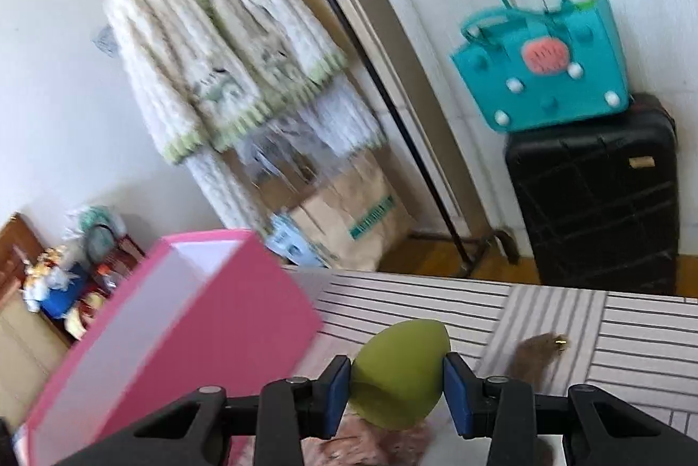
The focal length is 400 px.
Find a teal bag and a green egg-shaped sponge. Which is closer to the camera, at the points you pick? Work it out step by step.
Teal bag: at (532, 70), depth ≈ 59.6 cm
Green egg-shaped sponge: at (397, 373), depth ≈ 14.0 cm
Comparison: 14.0 < 59.6
Closer to the camera: green egg-shaped sponge
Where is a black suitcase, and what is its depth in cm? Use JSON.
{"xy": [597, 184], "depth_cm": 66.8}
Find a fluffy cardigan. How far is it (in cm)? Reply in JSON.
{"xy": [221, 48], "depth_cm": 81.5}
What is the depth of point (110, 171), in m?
1.18
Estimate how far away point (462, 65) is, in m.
0.66
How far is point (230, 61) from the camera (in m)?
0.84
